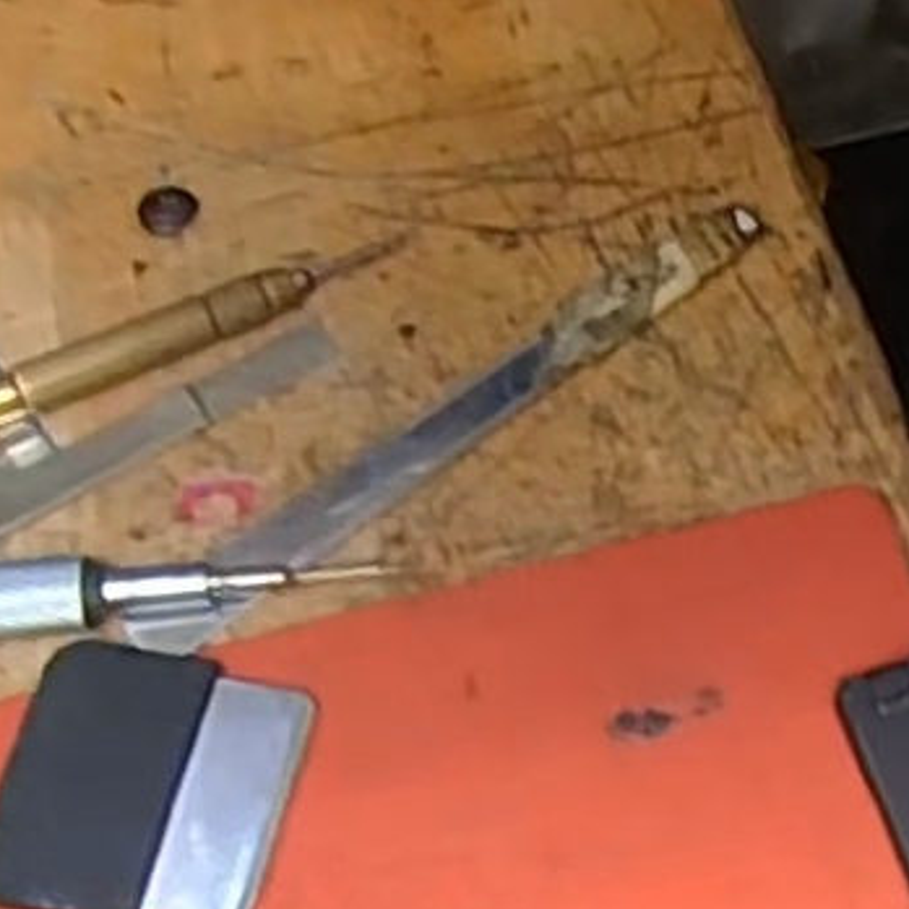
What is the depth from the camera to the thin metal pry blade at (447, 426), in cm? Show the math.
Edge pixels: (146, 645), (752, 214)
Actual size across the line of sight ≈ 12.7 cm
Size in pixels = √((752 - 146)² + (645 - 214)²) = 744 px
Focal length ≈ 1650 px
Distance from the camera = focal length × actual size / size in pixels = 1650 × 12.7 / 744 = 28.2 cm
